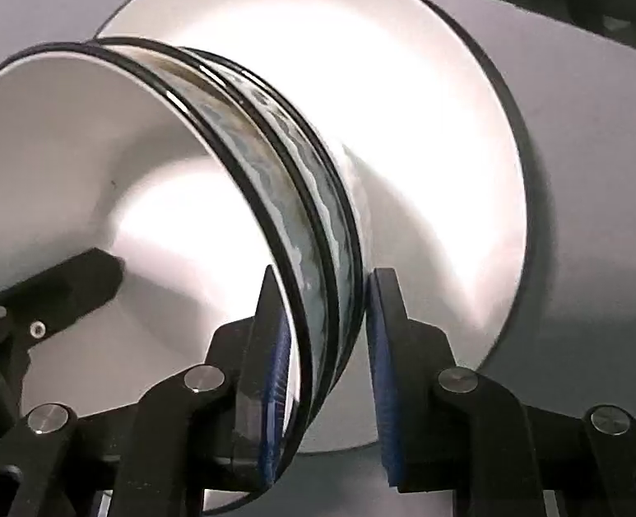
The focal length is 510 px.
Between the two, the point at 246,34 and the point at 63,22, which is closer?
the point at 246,34

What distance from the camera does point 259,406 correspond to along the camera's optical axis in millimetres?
78

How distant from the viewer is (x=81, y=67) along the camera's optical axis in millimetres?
101

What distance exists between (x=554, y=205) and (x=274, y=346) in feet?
0.411

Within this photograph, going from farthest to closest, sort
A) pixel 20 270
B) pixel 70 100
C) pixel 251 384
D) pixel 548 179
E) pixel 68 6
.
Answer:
pixel 68 6 → pixel 548 179 → pixel 20 270 → pixel 70 100 → pixel 251 384

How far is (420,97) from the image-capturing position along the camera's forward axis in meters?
0.137

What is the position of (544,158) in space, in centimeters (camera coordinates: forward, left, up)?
(16.5, -8.0, 3.3)

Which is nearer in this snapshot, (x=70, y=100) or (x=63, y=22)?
(x=70, y=100)

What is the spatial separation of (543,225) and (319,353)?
0.379 ft

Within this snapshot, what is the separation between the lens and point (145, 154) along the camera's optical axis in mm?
142

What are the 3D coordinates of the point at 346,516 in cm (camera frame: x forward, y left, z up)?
(23.7, -1.4, -13.3)

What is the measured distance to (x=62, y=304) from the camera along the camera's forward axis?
13.0cm

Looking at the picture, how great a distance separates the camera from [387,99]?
141 millimetres

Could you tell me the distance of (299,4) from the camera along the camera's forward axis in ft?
0.456

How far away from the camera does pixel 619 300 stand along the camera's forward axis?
16.8cm

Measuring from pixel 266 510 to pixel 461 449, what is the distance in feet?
0.714

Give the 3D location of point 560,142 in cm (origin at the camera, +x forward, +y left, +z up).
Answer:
(16.1, -8.6, 3.8)

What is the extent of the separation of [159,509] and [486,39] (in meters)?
0.169

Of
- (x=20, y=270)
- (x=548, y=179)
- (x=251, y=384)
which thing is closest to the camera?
(x=251, y=384)

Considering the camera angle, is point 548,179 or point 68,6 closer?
point 548,179

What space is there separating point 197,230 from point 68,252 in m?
0.041

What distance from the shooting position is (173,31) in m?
0.156
